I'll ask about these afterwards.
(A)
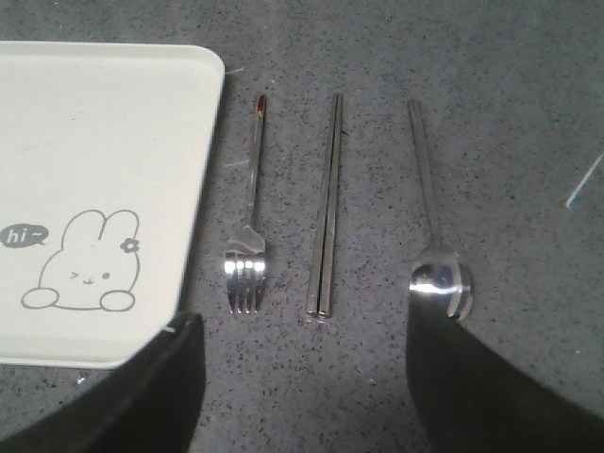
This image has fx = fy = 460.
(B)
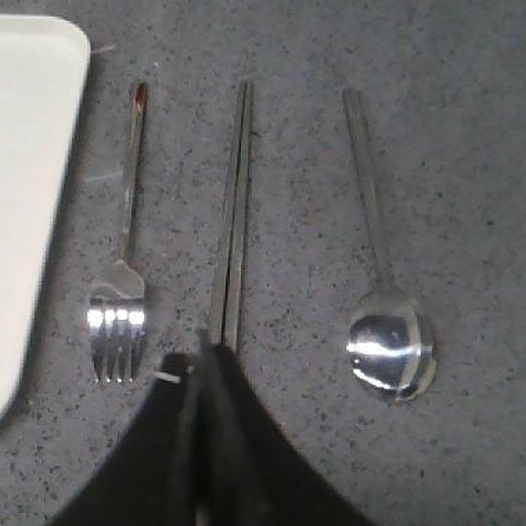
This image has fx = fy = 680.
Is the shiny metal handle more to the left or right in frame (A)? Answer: right
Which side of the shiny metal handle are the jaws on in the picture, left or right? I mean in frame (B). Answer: left
